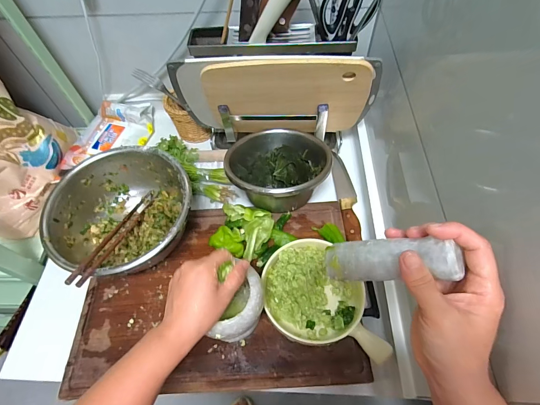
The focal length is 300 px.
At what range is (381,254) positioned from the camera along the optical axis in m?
0.261

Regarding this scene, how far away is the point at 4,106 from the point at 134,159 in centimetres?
26.9

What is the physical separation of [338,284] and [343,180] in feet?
0.785

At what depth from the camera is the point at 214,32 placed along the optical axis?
52.1 cm

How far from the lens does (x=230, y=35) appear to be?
518mm

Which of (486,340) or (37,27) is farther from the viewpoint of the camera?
(37,27)

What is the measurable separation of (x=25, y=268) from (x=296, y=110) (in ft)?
1.920

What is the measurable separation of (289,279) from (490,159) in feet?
1.644

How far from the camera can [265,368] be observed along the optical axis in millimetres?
446

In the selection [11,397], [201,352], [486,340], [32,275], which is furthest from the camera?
[11,397]

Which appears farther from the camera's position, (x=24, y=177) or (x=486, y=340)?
(x=24, y=177)

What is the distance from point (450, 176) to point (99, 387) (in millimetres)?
765

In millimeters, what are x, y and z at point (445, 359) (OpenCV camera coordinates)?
(124, 111, 215)

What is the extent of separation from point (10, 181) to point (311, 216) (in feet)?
1.920

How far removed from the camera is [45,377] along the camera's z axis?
55.1cm

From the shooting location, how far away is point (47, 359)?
0.559m

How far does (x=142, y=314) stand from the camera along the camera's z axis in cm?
49.8

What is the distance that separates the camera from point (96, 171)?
0.564 m

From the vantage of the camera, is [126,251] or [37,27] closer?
[126,251]

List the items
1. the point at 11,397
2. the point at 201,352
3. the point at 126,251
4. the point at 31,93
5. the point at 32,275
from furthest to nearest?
1. the point at 11,397
2. the point at 31,93
3. the point at 32,275
4. the point at 126,251
5. the point at 201,352

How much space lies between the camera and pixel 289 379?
436mm

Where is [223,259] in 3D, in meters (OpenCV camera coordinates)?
(-0.056, 0.068, 0.364)

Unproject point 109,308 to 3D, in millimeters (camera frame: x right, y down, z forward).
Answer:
(-270, 177, 509)
